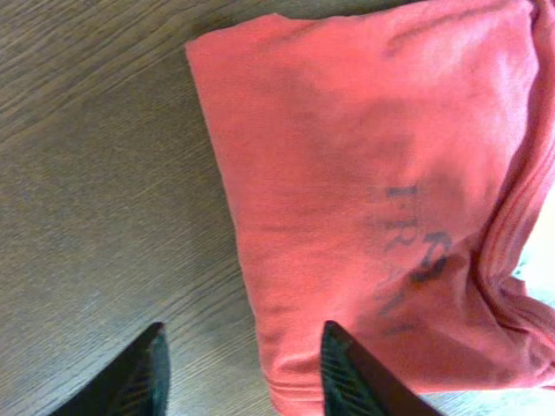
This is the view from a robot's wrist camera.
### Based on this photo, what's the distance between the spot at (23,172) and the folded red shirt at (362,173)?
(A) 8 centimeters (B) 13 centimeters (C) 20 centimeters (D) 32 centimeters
C

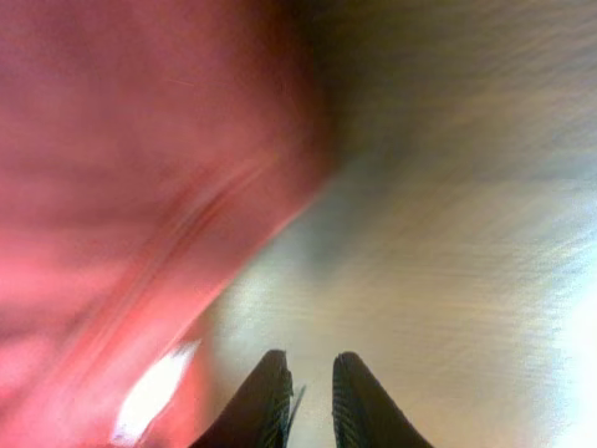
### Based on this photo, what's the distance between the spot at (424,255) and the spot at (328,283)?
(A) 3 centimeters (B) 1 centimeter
A

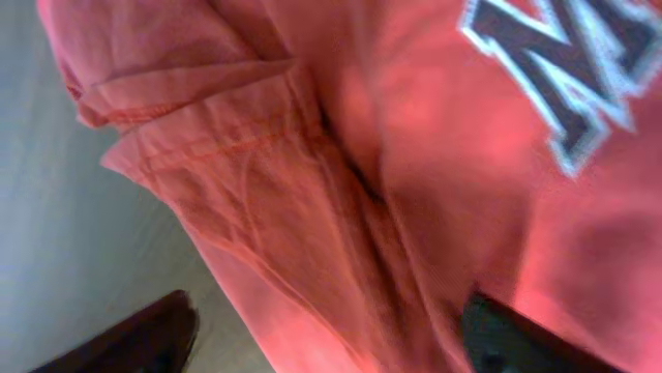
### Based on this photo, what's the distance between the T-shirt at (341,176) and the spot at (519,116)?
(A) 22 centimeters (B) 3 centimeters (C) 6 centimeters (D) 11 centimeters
C

